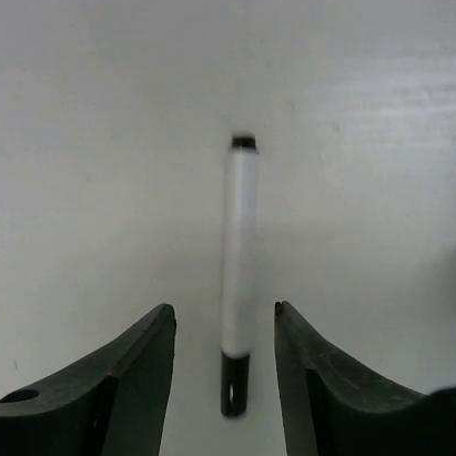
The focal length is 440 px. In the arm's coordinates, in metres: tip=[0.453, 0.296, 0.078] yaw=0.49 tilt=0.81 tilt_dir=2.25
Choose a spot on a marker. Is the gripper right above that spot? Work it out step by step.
Marker: pixel (239, 332)
Spot straight below the gripper: (247, 290)
Gap right in the picture: about -0.004 m
Gap up in the picture: about -0.018 m
Picture right, in the arm's axes = (cos(yaw), sin(yaw)) = (cos(0.49), sin(0.49)) = (0.882, 0.471)
Picture up, in the arm's axes = (-sin(yaw), cos(yaw)) = (-0.471, 0.882)
Move = gap right * picture right + gap up * picture up = -0.004 * (0.882, 0.471) + (-0.018) * (-0.471, 0.882) = (0.005, -0.018) m
Goal = tip + move = (0.453, 0.296) + (0.005, -0.018) = (0.458, 0.278) m
Length of the move = sqrt(0.005^2 + (-0.018)^2) = 0.019 m
Lined up (within 0.02 m)? 0.019 < 0.02, so yes
